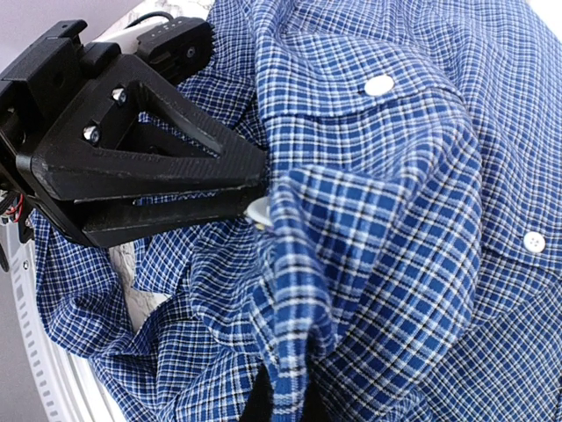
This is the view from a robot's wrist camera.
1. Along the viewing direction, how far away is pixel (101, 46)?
Approximately 10.0 cm.
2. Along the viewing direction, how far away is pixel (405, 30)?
Approximately 18.1 cm.
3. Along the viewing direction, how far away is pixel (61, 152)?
Approximately 8.2 cm.
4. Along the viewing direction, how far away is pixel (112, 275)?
Approximately 19.7 cm.
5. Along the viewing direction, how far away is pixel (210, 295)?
Approximately 13.2 cm.
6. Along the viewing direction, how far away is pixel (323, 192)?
Approximately 8.8 cm.
